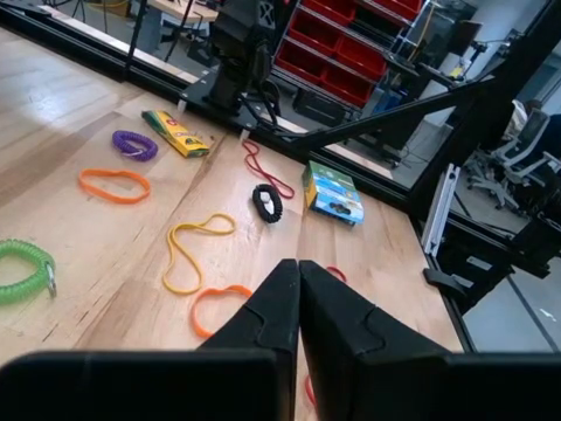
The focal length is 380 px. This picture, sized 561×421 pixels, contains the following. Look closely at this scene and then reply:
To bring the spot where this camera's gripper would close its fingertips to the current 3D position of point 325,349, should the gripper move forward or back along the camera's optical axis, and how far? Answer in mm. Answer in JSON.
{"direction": "back", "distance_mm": 36}

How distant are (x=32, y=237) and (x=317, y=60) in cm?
402.0

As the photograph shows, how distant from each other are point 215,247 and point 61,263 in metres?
0.132

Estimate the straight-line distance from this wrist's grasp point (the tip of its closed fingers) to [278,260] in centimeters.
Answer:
27.5

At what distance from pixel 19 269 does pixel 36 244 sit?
0.091ft

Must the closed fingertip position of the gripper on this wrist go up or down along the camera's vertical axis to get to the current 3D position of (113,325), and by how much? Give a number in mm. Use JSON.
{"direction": "down", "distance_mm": 56}

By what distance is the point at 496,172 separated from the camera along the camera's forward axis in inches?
149.49

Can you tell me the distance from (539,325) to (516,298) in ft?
0.854

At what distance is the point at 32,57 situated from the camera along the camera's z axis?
505 mm

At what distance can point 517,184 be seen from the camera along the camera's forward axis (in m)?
3.689

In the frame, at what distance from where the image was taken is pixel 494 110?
559 millimetres

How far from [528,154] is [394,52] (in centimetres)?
162.9

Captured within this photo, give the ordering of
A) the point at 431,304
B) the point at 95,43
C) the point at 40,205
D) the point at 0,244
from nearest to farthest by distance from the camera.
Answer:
the point at 0,244
the point at 40,205
the point at 431,304
the point at 95,43

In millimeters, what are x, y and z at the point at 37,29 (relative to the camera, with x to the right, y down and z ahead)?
(-366, -272, 553)

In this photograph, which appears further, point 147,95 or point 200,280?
point 147,95

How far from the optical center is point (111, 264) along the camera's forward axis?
0.925 feet

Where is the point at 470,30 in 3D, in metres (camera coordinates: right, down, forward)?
(1.708, -1.617, 3.470)

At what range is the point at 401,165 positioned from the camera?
3888 mm

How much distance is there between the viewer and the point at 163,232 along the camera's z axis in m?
0.338

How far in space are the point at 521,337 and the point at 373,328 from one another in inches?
107.44

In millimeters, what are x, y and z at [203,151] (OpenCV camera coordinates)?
(-99, -76, 487)

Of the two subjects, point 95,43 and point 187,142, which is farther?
point 95,43

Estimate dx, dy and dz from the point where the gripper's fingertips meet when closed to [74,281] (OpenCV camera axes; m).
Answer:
(-0.149, 0.029, 0.146)

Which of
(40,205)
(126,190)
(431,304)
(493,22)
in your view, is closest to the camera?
(40,205)

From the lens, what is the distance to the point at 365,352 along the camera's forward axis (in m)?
0.058

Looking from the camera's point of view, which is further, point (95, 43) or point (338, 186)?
point (95, 43)

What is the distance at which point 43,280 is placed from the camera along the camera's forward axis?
0.244 metres
